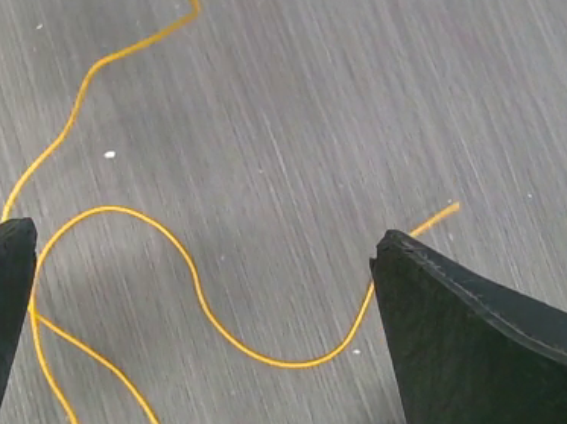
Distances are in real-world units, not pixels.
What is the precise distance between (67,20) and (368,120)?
184 millimetres

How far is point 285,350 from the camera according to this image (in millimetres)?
329

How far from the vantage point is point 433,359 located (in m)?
0.117

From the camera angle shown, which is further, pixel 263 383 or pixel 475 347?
pixel 263 383

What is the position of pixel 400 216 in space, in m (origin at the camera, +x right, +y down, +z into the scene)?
(0.068, 0.002, 0.362)

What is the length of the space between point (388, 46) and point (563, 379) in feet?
1.063

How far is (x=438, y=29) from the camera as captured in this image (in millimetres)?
388

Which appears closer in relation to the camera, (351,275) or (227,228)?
(227,228)

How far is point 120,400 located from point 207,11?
8.59 inches

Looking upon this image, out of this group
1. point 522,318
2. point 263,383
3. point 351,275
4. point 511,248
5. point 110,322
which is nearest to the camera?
point 522,318

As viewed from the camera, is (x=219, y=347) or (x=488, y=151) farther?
(x=488, y=151)

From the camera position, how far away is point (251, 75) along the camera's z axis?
1.120 feet

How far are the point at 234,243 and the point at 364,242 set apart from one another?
7.7cm

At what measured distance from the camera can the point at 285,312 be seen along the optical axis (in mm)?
331

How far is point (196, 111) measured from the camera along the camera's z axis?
32.8 cm

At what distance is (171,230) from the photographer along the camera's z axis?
1.035 feet

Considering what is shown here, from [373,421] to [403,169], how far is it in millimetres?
144

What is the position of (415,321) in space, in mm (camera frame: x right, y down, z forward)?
(26, 22, 126)

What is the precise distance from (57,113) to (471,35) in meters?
0.267

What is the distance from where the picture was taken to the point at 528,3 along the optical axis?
414mm

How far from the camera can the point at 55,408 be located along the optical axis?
11.28 inches

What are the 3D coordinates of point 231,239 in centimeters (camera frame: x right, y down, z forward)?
(-2.9, 1.5, 32.6)

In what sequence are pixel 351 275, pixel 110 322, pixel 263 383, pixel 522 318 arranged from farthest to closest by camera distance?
pixel 351 275 > pixel 263 383 > pixel 110 322 > pixel 522 318
